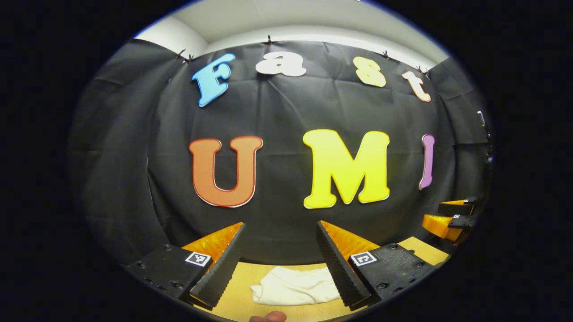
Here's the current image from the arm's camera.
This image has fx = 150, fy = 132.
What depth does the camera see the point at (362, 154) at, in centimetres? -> Roughly 40.9 cm.
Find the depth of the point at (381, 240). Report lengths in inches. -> About 16.3 in.
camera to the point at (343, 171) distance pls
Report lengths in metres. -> Maybe 0.410 m.
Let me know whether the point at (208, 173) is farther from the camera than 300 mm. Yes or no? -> Yes.
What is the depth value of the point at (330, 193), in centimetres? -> The point at (330, 193) sits about 41.3 cm away.
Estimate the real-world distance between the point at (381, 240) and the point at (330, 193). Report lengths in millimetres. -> 366 mm
